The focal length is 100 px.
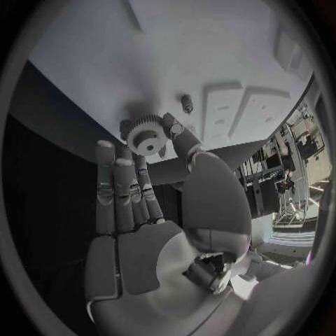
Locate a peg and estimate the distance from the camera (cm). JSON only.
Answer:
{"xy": [187, 104], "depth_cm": 9.9}

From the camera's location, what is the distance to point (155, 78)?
8.2cm

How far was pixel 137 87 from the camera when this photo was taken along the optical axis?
88 mm

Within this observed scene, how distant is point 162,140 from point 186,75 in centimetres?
7.7

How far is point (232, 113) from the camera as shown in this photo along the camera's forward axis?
0.383 feet

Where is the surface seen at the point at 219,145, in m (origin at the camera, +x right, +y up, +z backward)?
(0.136, 0.045, -0.214)

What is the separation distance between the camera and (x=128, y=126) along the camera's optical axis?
0.127 meters

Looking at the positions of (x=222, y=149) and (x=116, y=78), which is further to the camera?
(x=222, y=149)

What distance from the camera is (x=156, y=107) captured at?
0.117 m

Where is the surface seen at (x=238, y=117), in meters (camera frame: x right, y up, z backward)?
(0.123, 0.067, -0.121)

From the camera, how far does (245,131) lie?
0.160m

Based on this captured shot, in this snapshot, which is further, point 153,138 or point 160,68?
point 153,138

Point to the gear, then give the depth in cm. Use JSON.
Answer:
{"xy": [147, 137], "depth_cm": 11.5}

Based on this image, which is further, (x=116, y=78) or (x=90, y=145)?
(x=90, y=145)

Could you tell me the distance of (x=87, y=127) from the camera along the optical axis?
12.5 cm

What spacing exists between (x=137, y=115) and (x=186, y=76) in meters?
0.077

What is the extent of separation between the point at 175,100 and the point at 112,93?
0.258 ft

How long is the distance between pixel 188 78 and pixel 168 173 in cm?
36.2

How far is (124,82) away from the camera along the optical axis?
3.19 inches
